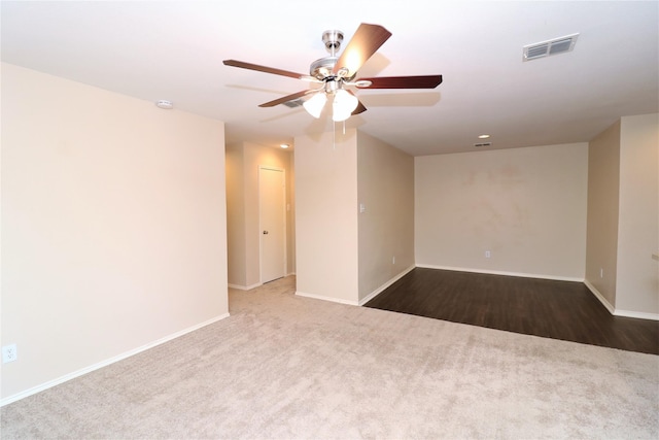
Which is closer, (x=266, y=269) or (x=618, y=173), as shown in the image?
(x=618, y=173)

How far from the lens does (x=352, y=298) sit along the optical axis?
14.1 feet

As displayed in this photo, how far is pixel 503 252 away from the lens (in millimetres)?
5973

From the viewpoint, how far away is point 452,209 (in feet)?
21.0

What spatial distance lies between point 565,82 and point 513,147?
11.3ft

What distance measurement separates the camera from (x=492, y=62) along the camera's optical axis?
219 cm

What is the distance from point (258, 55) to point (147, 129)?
163 cm

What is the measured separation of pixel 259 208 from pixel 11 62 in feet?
11.3

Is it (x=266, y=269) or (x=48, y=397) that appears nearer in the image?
(x=48, y=397)

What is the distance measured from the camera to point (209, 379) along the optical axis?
8.13 feet

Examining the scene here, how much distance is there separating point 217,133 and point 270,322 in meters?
2.35

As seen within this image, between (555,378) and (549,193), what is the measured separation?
13.6 feet

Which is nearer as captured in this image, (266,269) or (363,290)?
(363,290)

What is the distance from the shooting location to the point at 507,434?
6.15 ft

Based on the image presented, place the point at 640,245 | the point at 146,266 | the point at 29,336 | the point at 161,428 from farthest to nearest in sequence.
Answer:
1. the point at 640,245
2. the point at 146,266
3. the point at 29,336
4. the point at 161,428

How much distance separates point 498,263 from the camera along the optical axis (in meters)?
6.02

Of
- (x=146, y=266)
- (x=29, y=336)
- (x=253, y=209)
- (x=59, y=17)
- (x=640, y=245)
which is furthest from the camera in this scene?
(x=253, y=209)

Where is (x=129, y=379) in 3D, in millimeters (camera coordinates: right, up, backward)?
(-1627, -1297, -2500)

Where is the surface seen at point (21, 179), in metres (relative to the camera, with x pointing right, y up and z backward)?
(-2.27, 0.30, -2.27)

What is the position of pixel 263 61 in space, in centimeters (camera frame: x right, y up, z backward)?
(-47, 112, -217)

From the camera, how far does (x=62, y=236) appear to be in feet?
8.13

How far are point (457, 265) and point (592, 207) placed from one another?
95.4 inches

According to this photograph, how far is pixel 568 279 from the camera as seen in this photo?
5.44 metres
